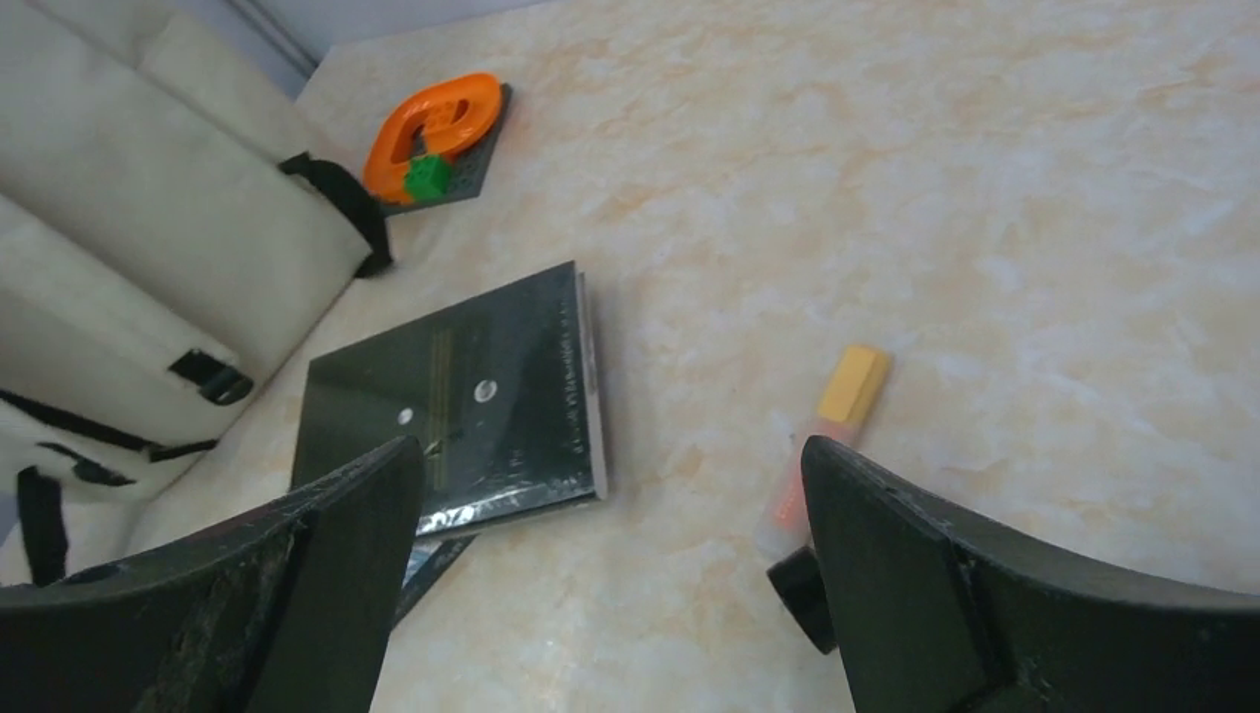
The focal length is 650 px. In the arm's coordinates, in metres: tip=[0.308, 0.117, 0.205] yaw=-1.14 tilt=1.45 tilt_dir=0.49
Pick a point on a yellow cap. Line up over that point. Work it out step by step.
Yellow cap: at (859, 375)
Where the gripper would land: (776, 594)
Offset right in the image ≈ 0.052 m
Offset up in the image ≈ 0.101 m
Image right, in the arm's axes = (cos(yaw), sin(yaw)) = (cos(-1.14), sin(-1.14)) = (0.418, -0.909)
Image up, in the arm's axes = (-sin(yaw), cos(yaw)) = (0.909, 0.418)
Move = offset right × image right + offset up × image up = 0.052 × (0.418, -0.909) + 0.101 × (0.909, 0.418) = (0.114, -0.005) m
Target = tip + move = (0.308, 0.117) + (0.114, -0.005) = (0.422, 0.112) m
Distance to move = √(0.114² + (-0.005)²) = 0.114 m
Lined up already (within 0.02 m)? 0.114 ≥ 0.02, so no
